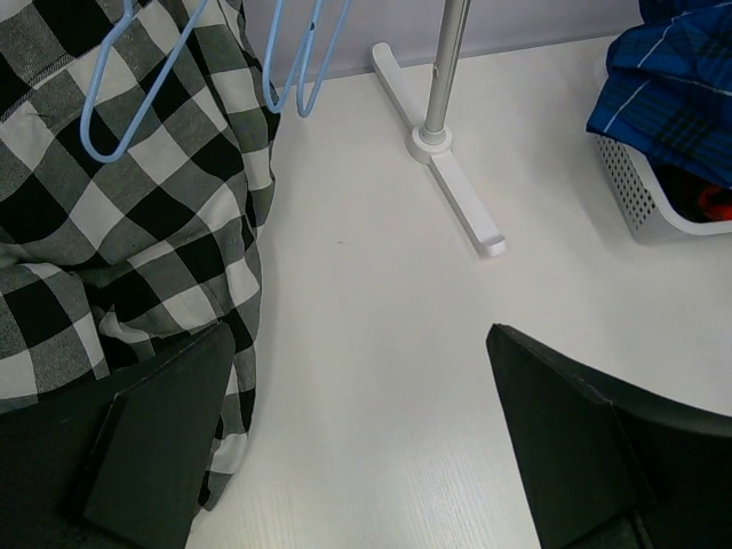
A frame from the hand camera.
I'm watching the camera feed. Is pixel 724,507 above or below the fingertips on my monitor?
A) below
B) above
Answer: A) below
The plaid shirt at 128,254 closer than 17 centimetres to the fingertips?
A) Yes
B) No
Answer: B) No
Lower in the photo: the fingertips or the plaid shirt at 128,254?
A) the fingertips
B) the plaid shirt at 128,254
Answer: A) the fingertips
